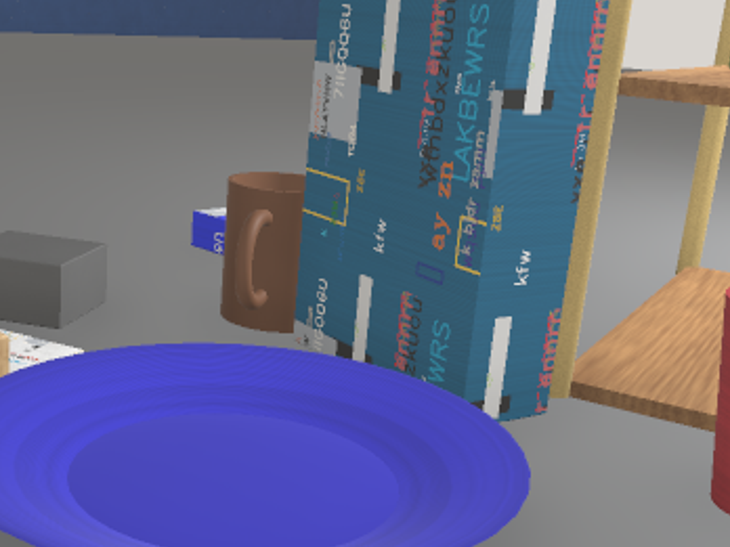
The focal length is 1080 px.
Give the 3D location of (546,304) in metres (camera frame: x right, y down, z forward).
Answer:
(0.091, 0.016, 0.547)

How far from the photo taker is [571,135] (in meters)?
0.527

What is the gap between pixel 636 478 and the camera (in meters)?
0.498

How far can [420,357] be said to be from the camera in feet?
1.816

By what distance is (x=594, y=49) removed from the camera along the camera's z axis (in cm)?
52.1

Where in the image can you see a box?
(447, 172)

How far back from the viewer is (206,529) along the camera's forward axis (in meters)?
0.401

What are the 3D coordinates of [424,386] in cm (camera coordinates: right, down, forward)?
(2.9, 5.5, 52.6)

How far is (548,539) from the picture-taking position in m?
0.430

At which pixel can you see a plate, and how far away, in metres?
(231,464), 0.459 metres

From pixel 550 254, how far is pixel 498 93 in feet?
0.295

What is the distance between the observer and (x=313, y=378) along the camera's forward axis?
541mm

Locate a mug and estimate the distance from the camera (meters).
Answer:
(271,250), 0.650 meters

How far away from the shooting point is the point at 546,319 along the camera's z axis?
1.804ft
